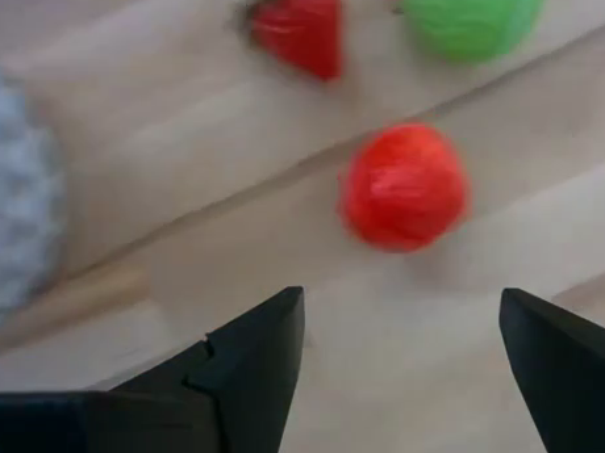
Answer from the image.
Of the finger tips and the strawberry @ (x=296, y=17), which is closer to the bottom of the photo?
The finger tips.
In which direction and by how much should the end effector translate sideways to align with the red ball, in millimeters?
Right 3 millimetres.
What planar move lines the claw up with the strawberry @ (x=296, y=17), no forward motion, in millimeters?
Left 33 millimetres, then up 74 millimetres.
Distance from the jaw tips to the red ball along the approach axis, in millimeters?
Roughly 35 millimetres.
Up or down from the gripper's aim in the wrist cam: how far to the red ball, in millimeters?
Up 22 millimetres.
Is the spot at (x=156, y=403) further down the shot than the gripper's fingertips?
Yes.
